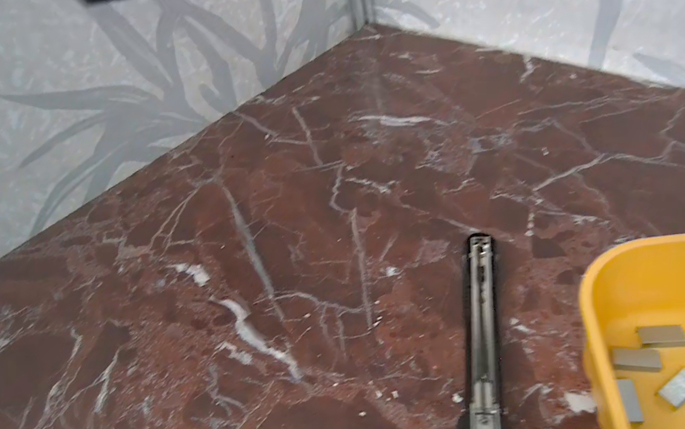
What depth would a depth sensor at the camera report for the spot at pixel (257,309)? around 39.0 cm
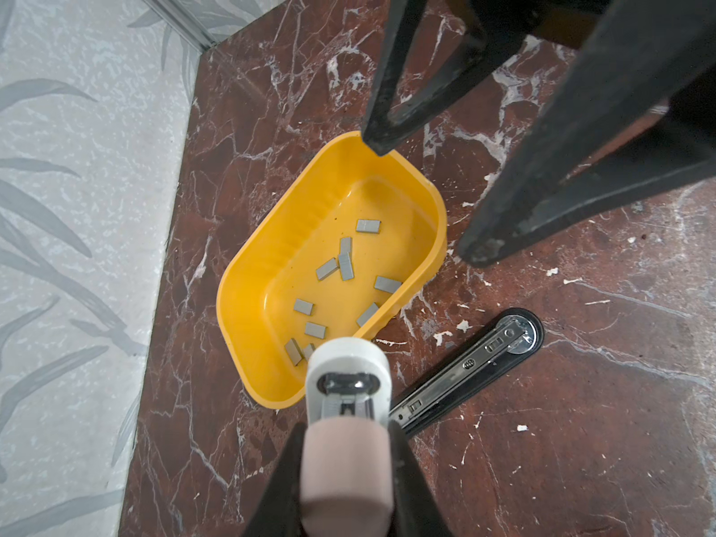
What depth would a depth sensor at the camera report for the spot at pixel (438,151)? around 32.0 cm
